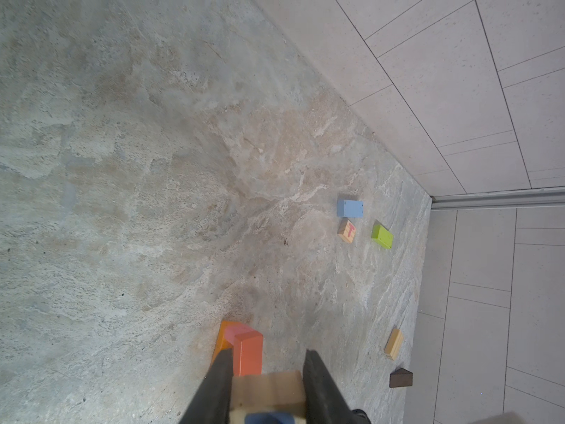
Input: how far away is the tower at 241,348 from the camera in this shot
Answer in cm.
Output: 24.1 cm.
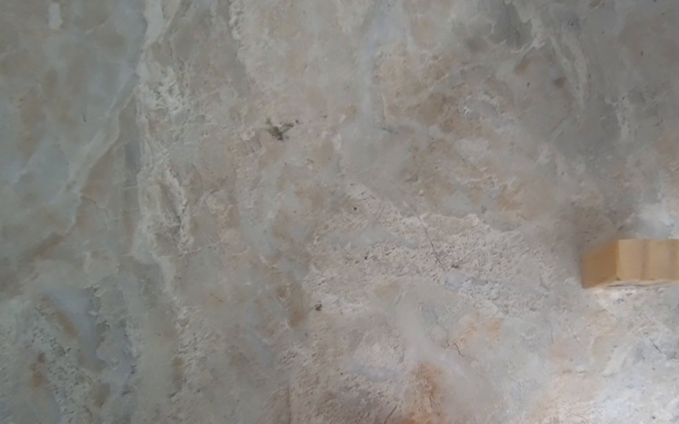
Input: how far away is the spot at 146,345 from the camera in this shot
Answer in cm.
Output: 19.3 cm.
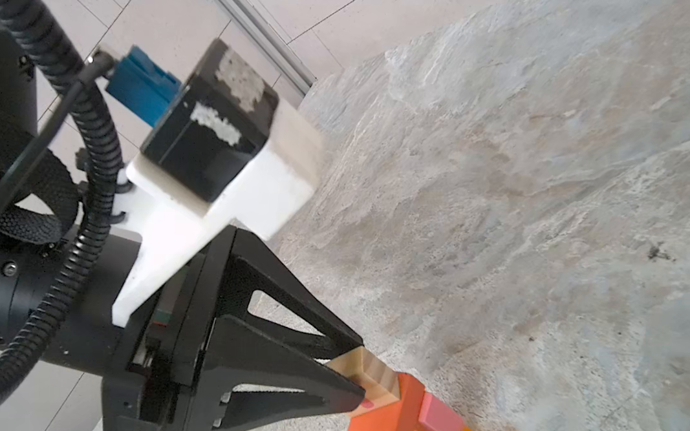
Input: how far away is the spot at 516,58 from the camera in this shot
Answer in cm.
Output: 42.2 cm.
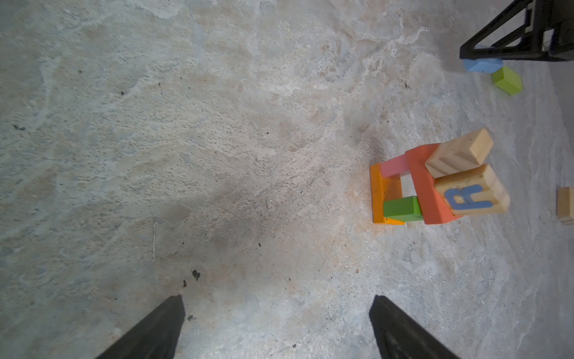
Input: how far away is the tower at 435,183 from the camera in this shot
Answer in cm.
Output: 15.8 cm.
